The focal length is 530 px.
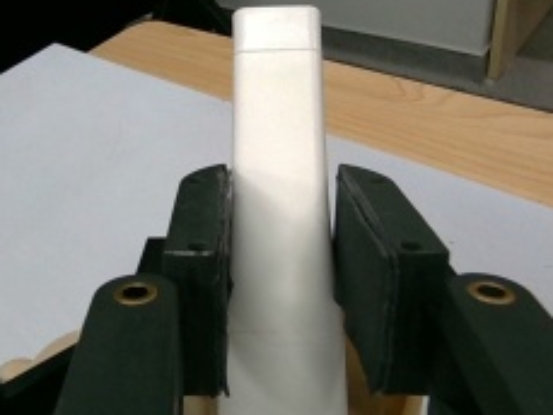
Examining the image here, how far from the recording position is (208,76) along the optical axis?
0.39m

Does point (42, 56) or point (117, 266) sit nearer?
point (117, 266)

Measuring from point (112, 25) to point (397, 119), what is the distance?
40.14 inches

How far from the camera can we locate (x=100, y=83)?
374 mm

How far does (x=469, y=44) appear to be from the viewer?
1.28m

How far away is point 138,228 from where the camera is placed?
0.26 metres

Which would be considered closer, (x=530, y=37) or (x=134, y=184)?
(x=134, y=184)

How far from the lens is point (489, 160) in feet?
0.94

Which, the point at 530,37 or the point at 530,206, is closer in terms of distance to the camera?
the point at 530,206

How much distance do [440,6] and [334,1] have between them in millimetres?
281

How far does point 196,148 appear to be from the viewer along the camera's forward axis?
0.989ft

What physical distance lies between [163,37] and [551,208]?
343 mm

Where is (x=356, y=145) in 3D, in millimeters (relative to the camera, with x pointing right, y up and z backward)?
(42, 33, -284)

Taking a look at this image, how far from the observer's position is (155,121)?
328 millimetres

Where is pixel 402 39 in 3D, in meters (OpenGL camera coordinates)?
(0.324, 0.437, -1.365)

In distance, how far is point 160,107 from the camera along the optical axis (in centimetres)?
33.9

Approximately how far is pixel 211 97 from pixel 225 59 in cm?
8.3
